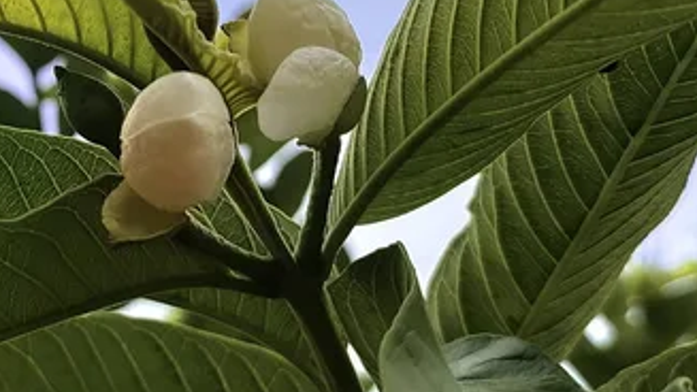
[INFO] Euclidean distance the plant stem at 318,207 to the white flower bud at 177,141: 3 centimetres
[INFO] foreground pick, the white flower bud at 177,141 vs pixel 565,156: the white flower bud at 177,141
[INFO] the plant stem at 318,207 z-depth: 21 centimetres
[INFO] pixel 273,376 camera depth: 26 centimetres
